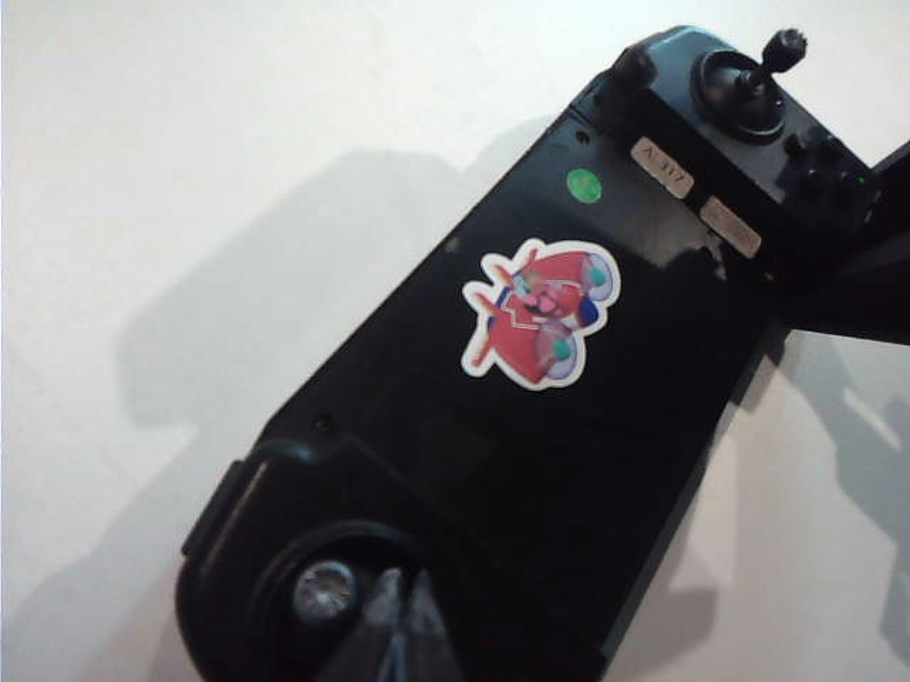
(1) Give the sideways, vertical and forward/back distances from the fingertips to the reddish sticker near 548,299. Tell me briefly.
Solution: The move is 0.027 m to the right, 0.016 m up and 0.072 m forward.
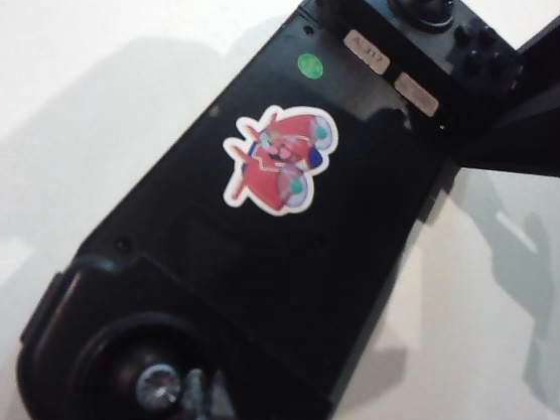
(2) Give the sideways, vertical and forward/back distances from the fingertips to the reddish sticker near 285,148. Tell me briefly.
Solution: The move is 0.020 m to the right, 0.025 m up and 0.073 m forward.
